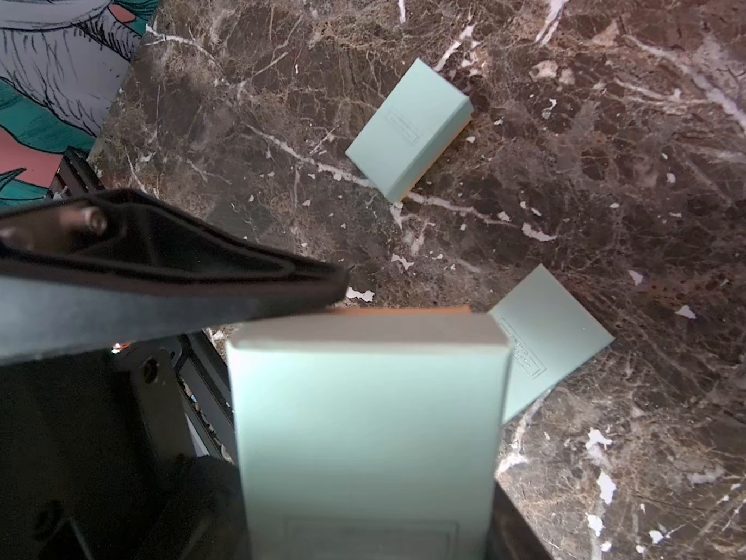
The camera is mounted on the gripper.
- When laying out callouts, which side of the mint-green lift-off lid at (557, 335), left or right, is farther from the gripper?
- right
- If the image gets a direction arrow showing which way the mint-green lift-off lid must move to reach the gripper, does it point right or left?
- left
